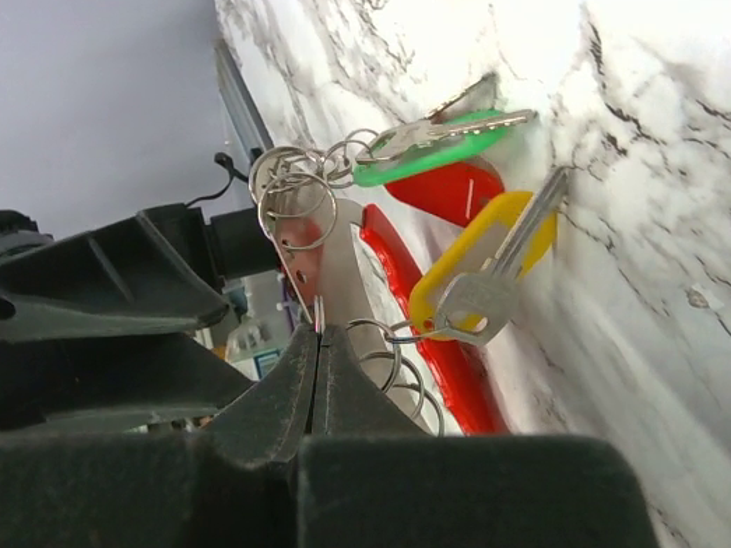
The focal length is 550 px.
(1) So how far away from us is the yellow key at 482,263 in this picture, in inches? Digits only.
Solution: 5.8
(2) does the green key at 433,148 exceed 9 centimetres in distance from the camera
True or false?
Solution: true
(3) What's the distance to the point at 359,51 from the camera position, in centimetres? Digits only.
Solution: 24.5
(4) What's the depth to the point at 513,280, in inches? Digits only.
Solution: 5.8
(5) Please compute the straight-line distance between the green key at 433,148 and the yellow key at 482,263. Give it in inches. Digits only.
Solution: 1.4
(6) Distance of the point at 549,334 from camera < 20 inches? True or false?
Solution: true
